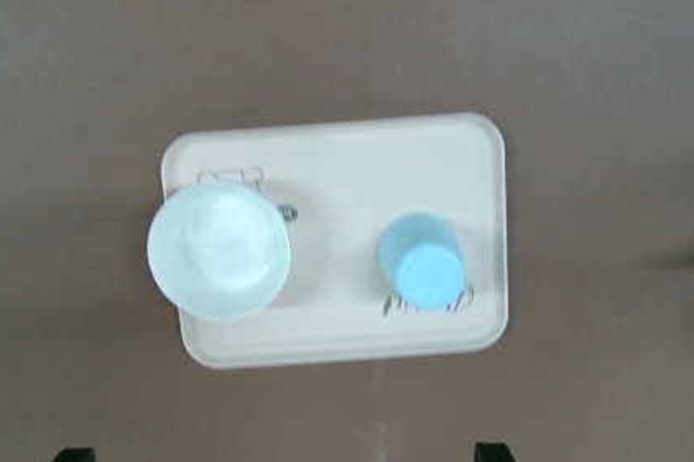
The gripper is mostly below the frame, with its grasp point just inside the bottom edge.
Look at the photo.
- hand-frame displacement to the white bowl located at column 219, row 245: 3.5 inches to the left; 0.0 inches up; 16.0 inches forward
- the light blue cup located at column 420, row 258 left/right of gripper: right
